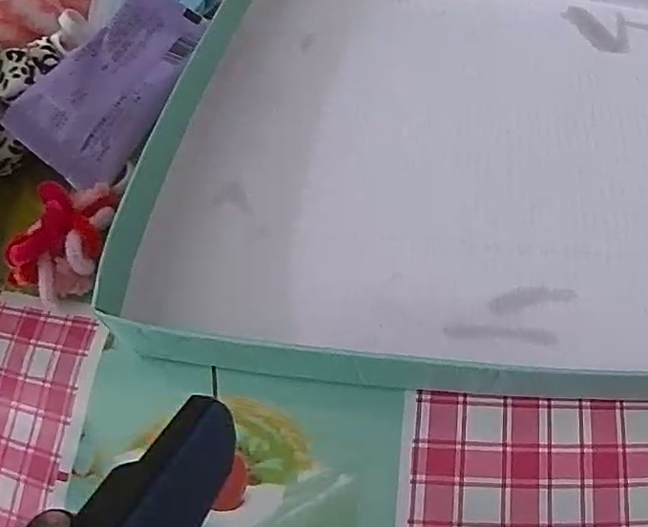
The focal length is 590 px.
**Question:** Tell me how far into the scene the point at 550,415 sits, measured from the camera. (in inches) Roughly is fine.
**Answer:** Depth: 7 in.

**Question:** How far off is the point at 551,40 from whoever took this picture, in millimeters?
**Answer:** Roughly 254 mm.

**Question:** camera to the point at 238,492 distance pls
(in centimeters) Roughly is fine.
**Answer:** Looks like 17 cm.

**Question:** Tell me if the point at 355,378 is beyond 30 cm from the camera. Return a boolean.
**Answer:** False

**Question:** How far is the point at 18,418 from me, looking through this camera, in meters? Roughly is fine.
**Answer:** The point at 18,418 sits about 0.20 m away.

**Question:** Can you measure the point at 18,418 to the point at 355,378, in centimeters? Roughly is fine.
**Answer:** About 13 cm.

